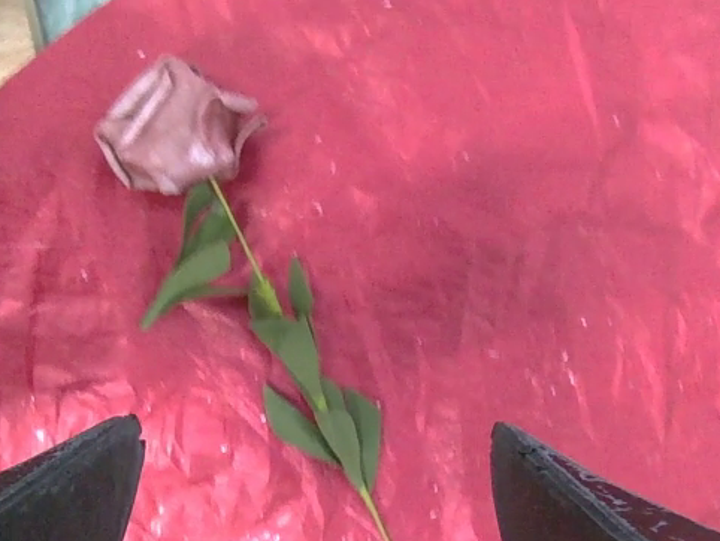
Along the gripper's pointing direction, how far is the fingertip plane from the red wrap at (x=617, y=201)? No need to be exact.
12 centimeters along the approach axis.

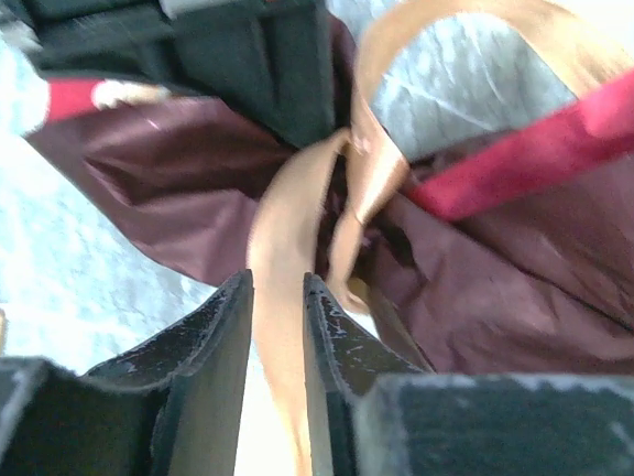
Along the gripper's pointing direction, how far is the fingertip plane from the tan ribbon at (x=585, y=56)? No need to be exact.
10 centimeters along the approach axis.

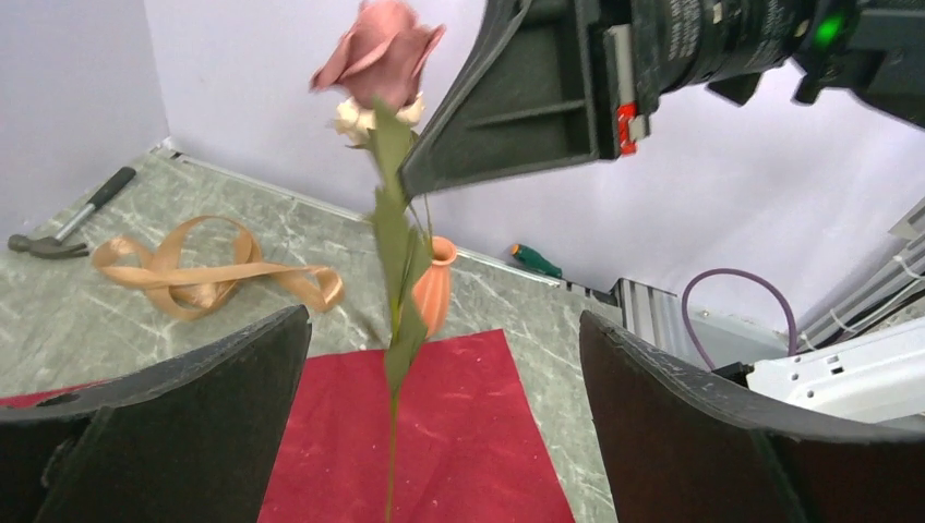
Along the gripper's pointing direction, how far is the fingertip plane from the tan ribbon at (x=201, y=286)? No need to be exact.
21 centimeters along the approach axis.

